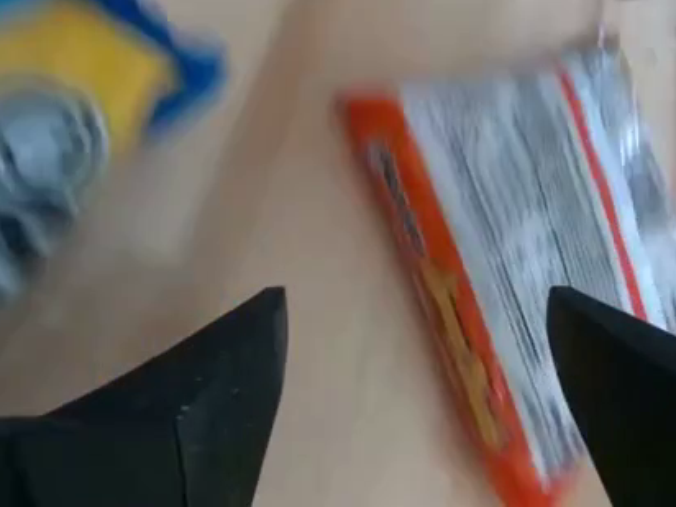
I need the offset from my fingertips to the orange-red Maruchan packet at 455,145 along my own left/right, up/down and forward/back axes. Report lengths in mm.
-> right: 16 mm, up: 17 mm and forward: 70 mm
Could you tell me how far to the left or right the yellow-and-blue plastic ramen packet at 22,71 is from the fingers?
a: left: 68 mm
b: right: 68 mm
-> a
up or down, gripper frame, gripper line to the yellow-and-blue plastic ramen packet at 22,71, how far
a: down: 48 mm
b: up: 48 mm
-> b
